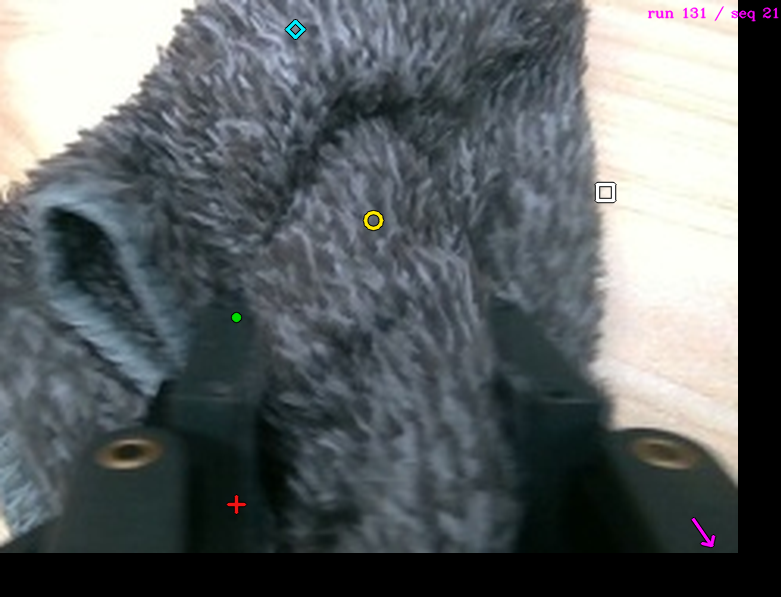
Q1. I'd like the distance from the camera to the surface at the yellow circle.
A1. Approximately 9.2 cm

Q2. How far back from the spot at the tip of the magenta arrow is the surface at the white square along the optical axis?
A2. Approximately 7.6 cm

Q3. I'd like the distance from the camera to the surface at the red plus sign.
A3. Approximately 7.0 cm

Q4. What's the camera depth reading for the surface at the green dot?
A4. Approximately 8.7 cm

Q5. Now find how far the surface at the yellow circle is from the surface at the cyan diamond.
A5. Approximately 3.1 cm

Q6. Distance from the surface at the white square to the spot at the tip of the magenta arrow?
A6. Approximately 8.6 cm

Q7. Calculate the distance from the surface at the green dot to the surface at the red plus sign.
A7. Approximately 2.6 cm

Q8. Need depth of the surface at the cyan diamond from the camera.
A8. Approximately 9.8 cm

